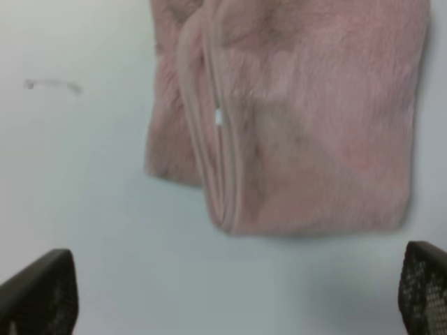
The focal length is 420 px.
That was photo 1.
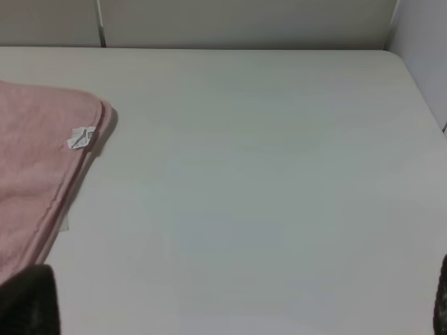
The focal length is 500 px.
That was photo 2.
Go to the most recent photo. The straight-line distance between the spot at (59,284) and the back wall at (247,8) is 461mm.
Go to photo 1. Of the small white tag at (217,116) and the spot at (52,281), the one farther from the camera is the small white tag at (217,116).
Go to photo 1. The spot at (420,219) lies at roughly 341mm from the camera.
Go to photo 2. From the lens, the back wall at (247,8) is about 701mm away.
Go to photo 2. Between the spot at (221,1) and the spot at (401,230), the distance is 399mm.
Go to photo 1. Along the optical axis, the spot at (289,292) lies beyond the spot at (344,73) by 73mm.
